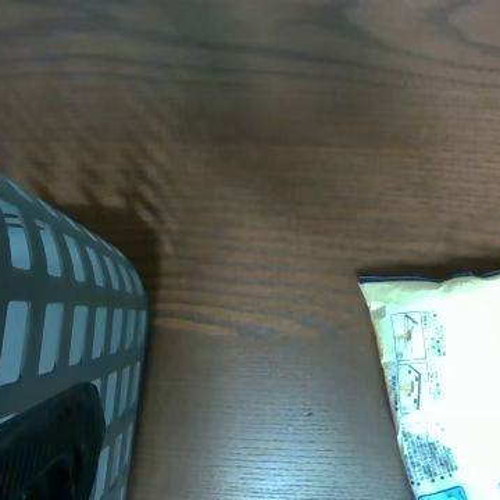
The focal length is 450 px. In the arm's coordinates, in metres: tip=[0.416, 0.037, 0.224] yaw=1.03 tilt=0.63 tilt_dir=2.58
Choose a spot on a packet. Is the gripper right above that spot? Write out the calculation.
Packet: at (465, 327)
Spot straight below the gripper: (308, 352)
Error right in the image ≈ 0.099 m
Error up in the image ≈ 0.019 m
Image right, in the arm's axes = (cos(yaw), sin(yaw)) = (cos(1.03), sin(1.03)) = (0.515, 0.857)
Image up, in the arm's axes = (-sin(yaw), cos(yaw)) = (-0.857, 0.515)
Move = error right × image right + error up × image up = 0.099 × (0.515, 0.857) + 0.019 × (-0.857, 0.515) = (0.035, 0.095) m
Target = tip + move = (0.416, 0.037) + (0.035, 0.095) = (0.451, 0.132) m
Length of the move = √(0.035² + 0.095²) = 0.101 m
Lined up (within 0.02 m)? 0.101 ≥ 0.02, so no
